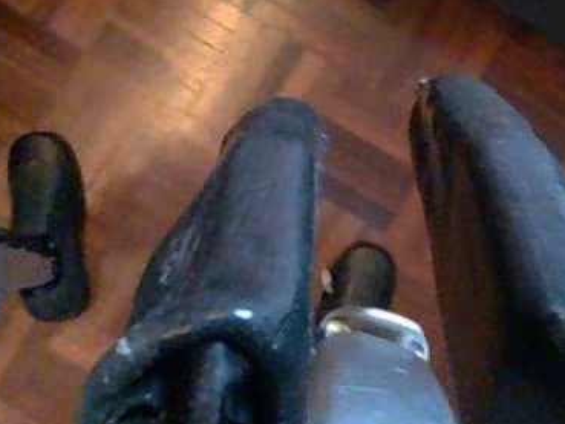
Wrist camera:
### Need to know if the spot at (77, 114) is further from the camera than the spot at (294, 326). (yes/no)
Yes

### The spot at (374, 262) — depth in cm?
Its depth is about 65.7 cm.

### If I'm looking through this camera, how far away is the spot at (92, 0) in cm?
It's roughly 67.6 cm from the lens.

